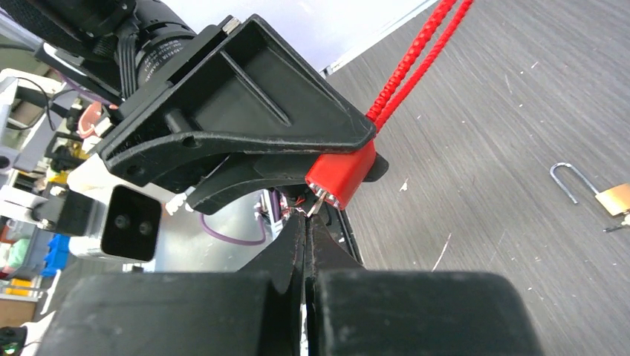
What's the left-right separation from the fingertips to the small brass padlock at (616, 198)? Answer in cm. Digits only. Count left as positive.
-31.6
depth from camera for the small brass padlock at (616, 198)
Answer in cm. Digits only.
32.5
